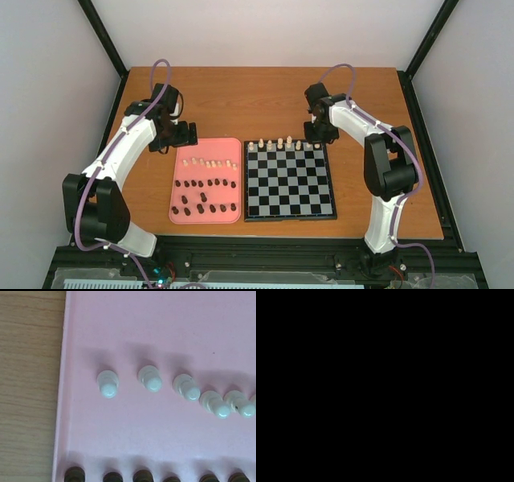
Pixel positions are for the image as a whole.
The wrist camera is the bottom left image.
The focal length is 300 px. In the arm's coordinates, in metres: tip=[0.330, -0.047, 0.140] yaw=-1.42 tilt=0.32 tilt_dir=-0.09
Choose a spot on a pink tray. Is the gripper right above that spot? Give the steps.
Pink tray: at (213, 305)
Spot straight below the gripper: (114, 388)
Error right in the image ≈ 0.072 m
Error up in the image ≈ 0.054 m
Image right, in the arm's axes = (cos(yaw), sin(yaw)) = (cos(-1.42), sin(-1.42)) = (0.150, -0.989)
Image up, in the arm's axes = (-sin(yaw), cos(yaw)) = (0.989, 0.150)
Move = error right × image right + error up × image up = 0.072 × (0.150, -0.989) + 0.054 × (0.989, 0.150) = (0.064, -0.063) m
New position = tip + move = (0.330, -0.047) + (0.064, -0.063) = (0.394, -0.110) m
Length of the move = √(0.064² + (-0.063)²) = 0.090 m
Lined up (within 0.02 m)? 0.090 ≥ 0.02, so no
